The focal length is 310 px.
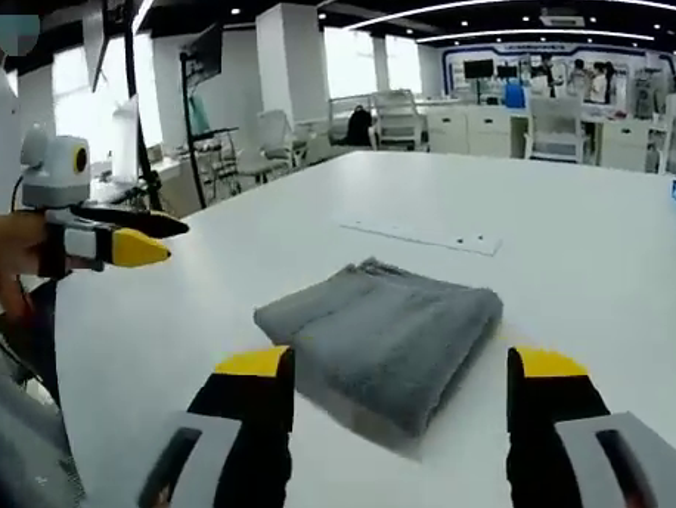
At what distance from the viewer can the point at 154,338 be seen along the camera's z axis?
1.169ft

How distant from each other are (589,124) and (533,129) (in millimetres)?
501

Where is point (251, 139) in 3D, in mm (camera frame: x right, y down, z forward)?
(-1506, -1855, 4886)

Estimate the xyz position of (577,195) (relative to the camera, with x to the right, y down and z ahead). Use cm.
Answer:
(50.6, -11.1, 51.5)

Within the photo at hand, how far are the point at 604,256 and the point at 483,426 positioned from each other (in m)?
0.321

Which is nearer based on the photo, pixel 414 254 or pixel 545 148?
pixel 414 254

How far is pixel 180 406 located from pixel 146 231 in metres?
0.173

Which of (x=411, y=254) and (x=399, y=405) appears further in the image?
(x=411, y=254)

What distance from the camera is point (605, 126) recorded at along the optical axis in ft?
5.114

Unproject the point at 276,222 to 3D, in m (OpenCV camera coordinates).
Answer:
(-0.129, -0.064, 0.649)

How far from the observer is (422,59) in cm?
537.7

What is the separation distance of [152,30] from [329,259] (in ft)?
17.737

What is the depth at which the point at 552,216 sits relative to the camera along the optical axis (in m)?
0.464

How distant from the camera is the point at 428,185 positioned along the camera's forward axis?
2.356ft

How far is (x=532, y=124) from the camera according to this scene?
2.015m

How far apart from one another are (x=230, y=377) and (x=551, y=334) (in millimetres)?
296

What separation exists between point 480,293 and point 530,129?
8.024 feet

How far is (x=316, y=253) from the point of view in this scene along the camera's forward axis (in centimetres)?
50.3

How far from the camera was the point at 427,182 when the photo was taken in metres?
0.738

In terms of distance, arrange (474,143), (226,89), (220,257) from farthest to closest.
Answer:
(226,89) → (474,143) → (220,257)

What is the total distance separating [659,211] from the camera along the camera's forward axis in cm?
37.5

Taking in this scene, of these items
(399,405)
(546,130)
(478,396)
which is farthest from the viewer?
(546,130)

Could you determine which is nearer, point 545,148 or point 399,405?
point 399,405
